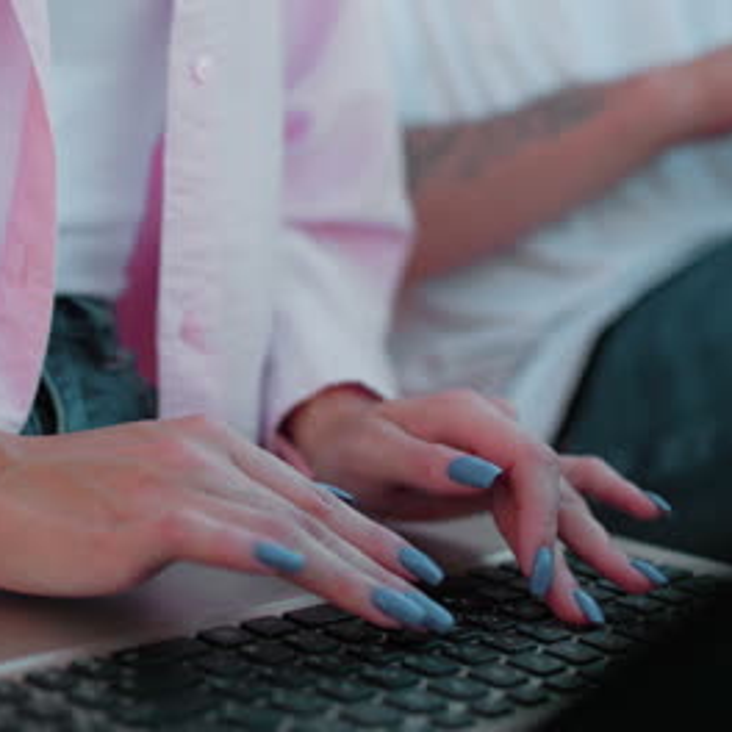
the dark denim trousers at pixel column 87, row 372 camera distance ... 76.2 centimeters
